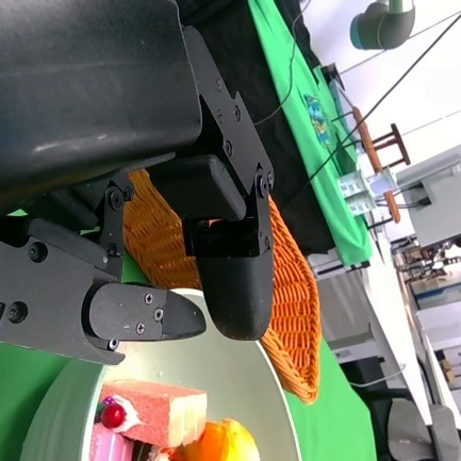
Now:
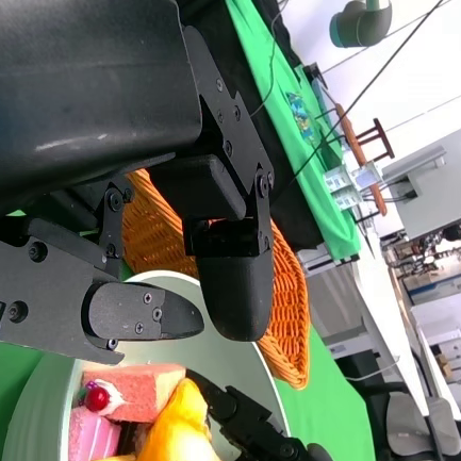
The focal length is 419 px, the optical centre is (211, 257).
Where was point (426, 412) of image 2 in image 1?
[429, 420]
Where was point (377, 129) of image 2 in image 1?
[394, 134]
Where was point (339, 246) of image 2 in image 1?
[350, 252]
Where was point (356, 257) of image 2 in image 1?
[366, 263]
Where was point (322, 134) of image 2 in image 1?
[338, 138]
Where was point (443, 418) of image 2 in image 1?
[445, 427]
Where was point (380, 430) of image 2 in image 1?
[381, 436]
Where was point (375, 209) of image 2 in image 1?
[388, 215]
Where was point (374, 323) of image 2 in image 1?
[381, 329]
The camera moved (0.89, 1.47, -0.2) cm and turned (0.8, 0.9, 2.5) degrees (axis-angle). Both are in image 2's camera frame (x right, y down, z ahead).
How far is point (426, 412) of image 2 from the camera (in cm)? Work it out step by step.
Same point in image 1: (429, 420)
Lens distortion: small
With the camera's turn undone = (429, 420) rotated by (-0.8, -0.9, -2.5) degrees = (429, 416)
Disparity in y = 416 - 412 = 4 px, too small to triangulate
Estimated depth ≈ 136.8 cm
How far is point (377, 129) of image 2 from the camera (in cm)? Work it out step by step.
Same point in image 1: (394, 134)
Lens distortion: small
With the camera's turn undone = (394, 134) rotated by (-0.8, -0.9, -2.5) degrees = (380, 133)
Disparity in y = 133 - 129 = 4 px, too small to triangulate
Estimated depth ≈ 115.5 cm
